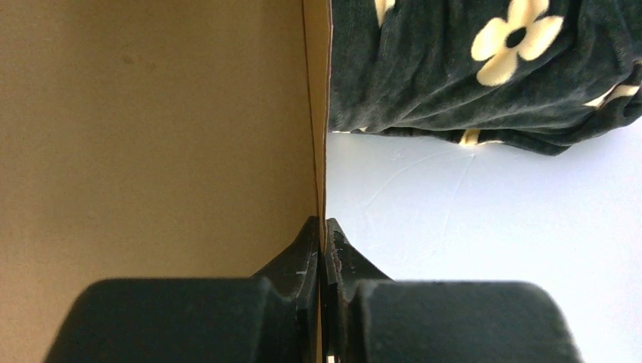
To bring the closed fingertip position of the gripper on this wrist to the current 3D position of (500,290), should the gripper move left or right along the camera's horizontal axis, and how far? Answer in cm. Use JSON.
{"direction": "right", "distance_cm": 1.9}

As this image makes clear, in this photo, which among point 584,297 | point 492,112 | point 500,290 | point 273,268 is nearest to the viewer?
point 500,290

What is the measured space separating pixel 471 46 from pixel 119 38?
0.35 metres

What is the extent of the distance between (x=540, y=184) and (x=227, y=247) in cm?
54.3

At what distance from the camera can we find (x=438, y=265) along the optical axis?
0.54 m

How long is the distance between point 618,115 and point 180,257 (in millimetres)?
554

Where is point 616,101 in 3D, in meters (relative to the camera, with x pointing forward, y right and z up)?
(0.429, 0.387, 0.111)

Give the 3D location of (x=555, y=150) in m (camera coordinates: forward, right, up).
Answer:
(0.509, 0.363, 0.055)

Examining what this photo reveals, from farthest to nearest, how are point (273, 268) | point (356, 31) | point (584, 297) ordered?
point (584, 297) → point (356, 31) → point (273, 268)

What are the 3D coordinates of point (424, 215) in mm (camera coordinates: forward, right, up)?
(561, 172, -51)

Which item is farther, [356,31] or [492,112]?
[492,112]

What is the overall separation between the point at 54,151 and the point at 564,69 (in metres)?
0.48

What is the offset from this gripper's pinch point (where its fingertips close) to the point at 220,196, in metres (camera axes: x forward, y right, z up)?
(0.008, -0.049, 0.013)

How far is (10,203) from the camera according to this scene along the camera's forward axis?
154 mm

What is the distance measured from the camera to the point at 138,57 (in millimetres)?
152

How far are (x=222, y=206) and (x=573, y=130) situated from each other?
1.750 feet

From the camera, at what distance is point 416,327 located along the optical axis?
0.100ft

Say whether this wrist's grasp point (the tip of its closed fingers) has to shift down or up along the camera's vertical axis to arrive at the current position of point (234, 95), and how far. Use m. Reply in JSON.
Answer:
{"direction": "up", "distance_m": 0.061}

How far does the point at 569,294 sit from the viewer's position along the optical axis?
0.49 meters

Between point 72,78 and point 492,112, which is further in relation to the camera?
point 492,112

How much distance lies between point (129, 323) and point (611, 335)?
0.65 meters

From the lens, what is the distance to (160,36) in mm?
152

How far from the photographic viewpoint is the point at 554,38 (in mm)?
359

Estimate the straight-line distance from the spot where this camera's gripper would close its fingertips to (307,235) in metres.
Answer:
0.03

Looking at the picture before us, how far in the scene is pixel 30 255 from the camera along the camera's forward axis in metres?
0.15

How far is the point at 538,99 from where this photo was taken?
1.356 feet
